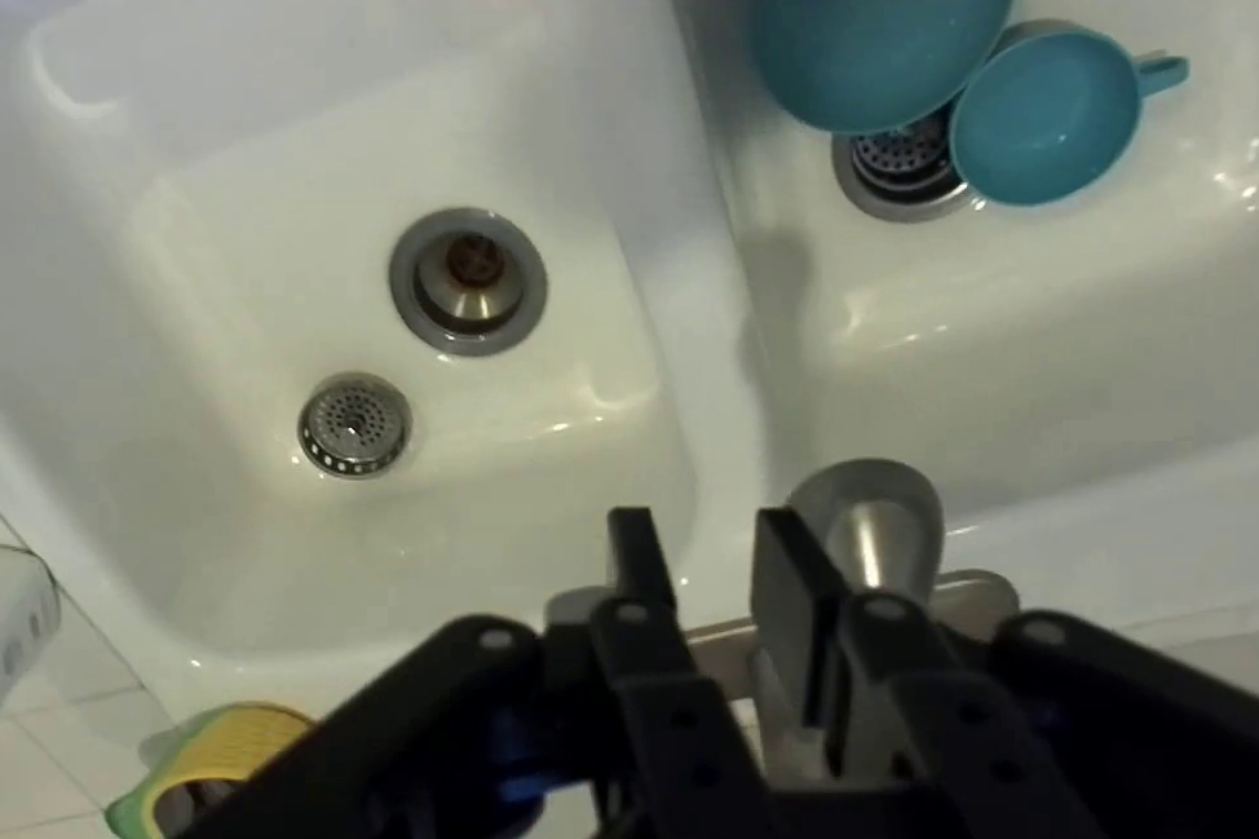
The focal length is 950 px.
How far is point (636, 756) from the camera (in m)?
0.093
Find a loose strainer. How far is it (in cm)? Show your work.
Pixel: (357, 424)
Endpoints: (331, 473), (379, 377)
Size in pixels = √((379 - 331)² + (473 - 377)²) = 107 px
True size ≈ 8.5 cm
Depth = focal length × true size / size in pixels = 950 × 8.5 / 107 = 75.5 cm
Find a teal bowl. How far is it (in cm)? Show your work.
Pixel: (875, 43)
Endpoints: (752, 60), (985, 60)
Size in pixels = 985 - 752 = 233 px
True size ≈ 13.0 cm
Depth = focal length × true size / size in pixels = 950 × 13.0 / 233 = 53.0 cm
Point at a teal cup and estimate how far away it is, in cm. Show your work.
Pixel: (1050, 116)
Endpoints: (993, 58), (1098, 176)
Size in pixels = √((1098 - 993)² + (176 - 58)²) = 158 px
True size ≈ 9.9 cm
Depth = focal length × true size / size in pixels = 950 × 9.9 / 158 = 59.5 cm
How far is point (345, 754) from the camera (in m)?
0.098
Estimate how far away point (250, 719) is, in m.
0.613
